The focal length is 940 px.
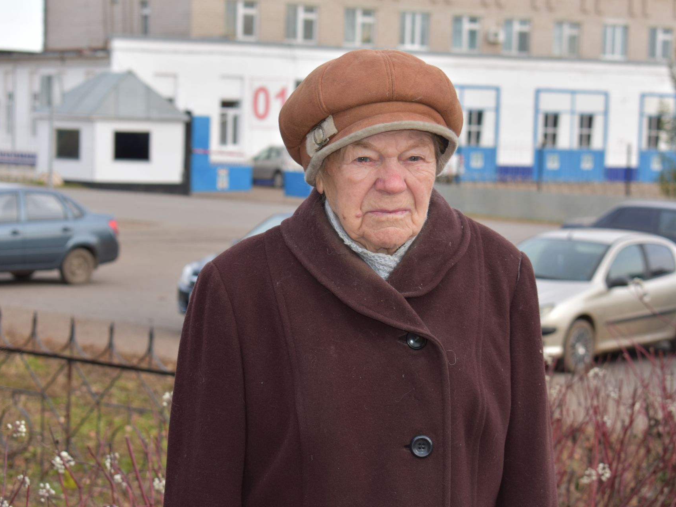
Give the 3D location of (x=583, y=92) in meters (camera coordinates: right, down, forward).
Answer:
(11.02, -7.21, 42.04)

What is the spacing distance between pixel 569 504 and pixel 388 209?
200 centimetres

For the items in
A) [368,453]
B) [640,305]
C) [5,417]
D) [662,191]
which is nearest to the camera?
[368,453]

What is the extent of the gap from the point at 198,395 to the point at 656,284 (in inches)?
354

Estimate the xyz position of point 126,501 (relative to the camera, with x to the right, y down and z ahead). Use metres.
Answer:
(-0.91, 1.07, 4.03)

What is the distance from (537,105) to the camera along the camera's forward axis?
136 ft

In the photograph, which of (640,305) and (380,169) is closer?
(380,169)

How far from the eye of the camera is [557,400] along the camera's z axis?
4.01 metres

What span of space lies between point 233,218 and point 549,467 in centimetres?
2344

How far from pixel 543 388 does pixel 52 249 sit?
11.9 meters

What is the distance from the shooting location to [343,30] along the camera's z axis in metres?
39.7

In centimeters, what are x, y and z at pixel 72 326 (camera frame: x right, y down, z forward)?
(-164, 45, 578)

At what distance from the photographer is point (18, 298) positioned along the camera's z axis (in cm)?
1222

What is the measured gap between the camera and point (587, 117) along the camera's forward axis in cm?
4251

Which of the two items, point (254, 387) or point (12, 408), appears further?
point (12, 408)

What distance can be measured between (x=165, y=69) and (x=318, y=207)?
34.3 meters

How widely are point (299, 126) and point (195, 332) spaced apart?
1.79ft

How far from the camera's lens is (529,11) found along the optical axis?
43.1 metres

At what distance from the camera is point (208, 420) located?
215 centimetres

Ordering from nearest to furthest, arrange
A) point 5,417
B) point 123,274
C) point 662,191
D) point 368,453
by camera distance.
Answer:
point 368,453 → point 5,417 → point 123,274 → point 662,191

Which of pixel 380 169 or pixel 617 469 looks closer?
pixel 380 169

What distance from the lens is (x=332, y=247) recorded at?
2.22 m

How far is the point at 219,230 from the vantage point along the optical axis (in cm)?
2271
